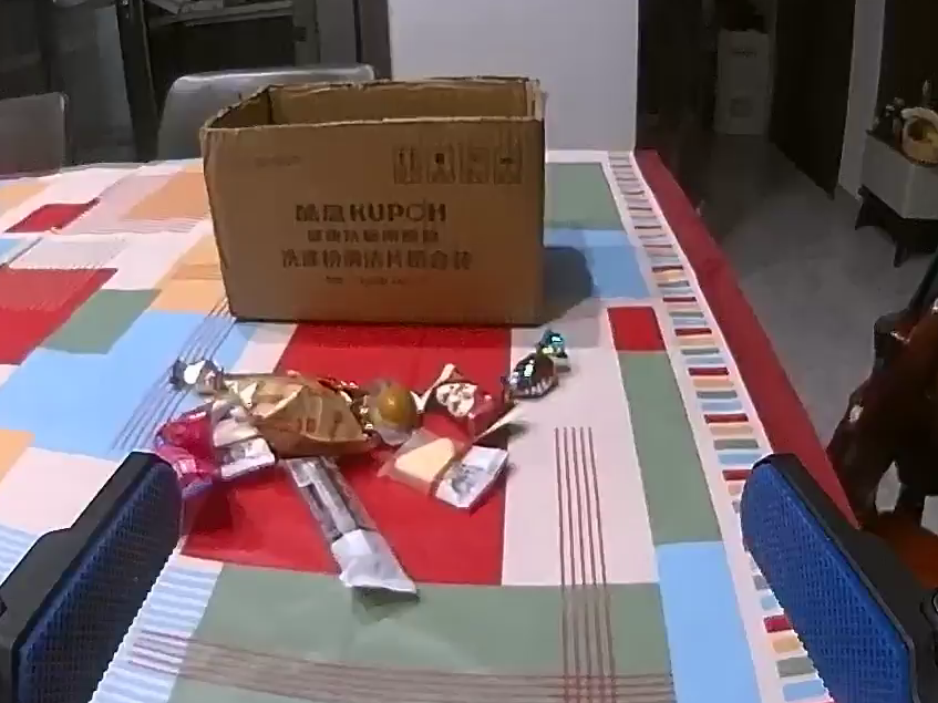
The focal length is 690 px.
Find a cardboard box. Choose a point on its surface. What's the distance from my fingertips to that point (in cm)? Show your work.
Where the fingertips would meet: at (467, 441), depth: about 12.9 cm
Cardboard box: at (387, 197), depth: about 44.7 cm
Forward = object depth - fingertip depth = 44.7 - 12.9 = 31.8 cm
Right of the fingertips: about -5.0 cm
Down from the fingertips: about -7.3 cm
Distance = sqrt(forward^2 + right^2 + down^2) = sqrt(31.8^2 + (-5.0)^2 + (-7.3)^2) = 33.0 cm
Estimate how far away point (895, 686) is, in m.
0.053
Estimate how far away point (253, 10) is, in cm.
345.2
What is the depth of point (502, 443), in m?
0.372
